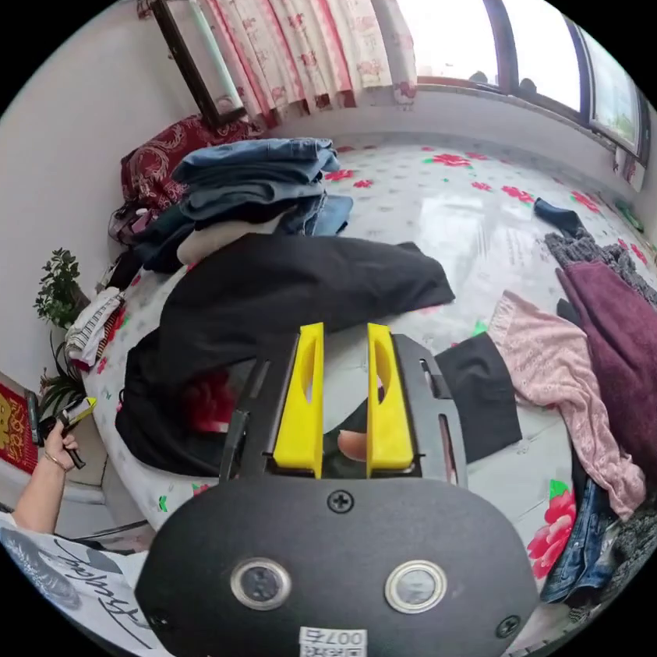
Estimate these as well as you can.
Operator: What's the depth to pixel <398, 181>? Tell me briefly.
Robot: 27.0in, roughly.
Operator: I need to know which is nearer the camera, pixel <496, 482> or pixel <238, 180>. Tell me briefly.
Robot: Going with pixel <496, 482>.
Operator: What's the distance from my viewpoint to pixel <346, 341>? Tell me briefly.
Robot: About 15.4in from the camera.
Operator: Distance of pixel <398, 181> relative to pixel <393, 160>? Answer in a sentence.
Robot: It's about 10.7in.
